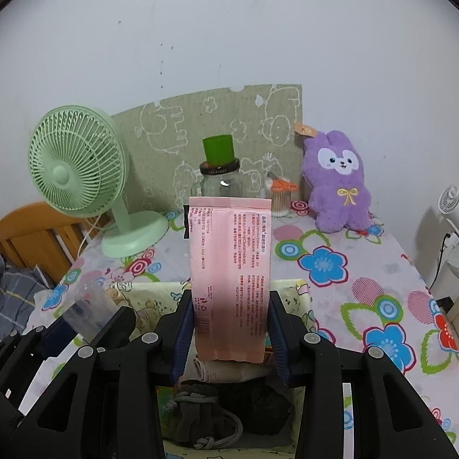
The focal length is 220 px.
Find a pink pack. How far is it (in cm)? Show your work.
Location: (228, 230)
Opposite edges: (191, 279), (269, 279)
Span in the image = 269 − 191 = 78 px
True span ≈ 3.7 cm
Distance from the camera = focal length × true span ÷ span in the image = 220 × 3.7 ÷ 78 = 10.4 cm
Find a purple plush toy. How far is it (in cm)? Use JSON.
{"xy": [333, 168], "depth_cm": 36.9}
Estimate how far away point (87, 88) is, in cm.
36.0
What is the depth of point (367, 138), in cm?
41.0
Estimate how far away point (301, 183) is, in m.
0.498
